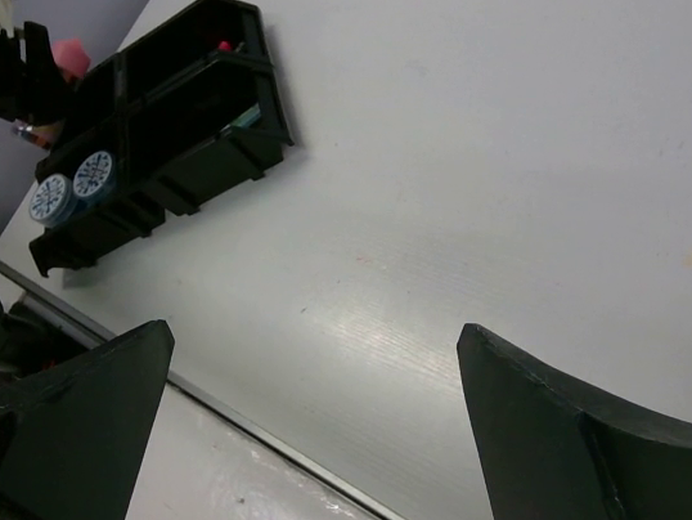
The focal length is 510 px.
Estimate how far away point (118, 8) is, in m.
0.840
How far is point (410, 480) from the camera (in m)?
0.366
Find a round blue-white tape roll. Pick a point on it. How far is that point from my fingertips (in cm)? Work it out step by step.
Where the fingertips would meet: at (311, 334), depth ≈ 14.9 cm
Round blue-white tape roll: at (53, 202), depth ≈ 58.3 cm
Forward = object depth - fingertip depth = 58.3 - 14.9 = 43.4 cm
Right of the fingertips ≈ -31.8 cm
Down from the fingertips ≈ -9.6 cm
Straight-line distance = sqrt(forward^2 + right^2 + down^2) = sqrt(43.4^2 + (-31.8)^2 + (-9.6)^2) = 54.7 cm
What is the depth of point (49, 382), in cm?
9.5
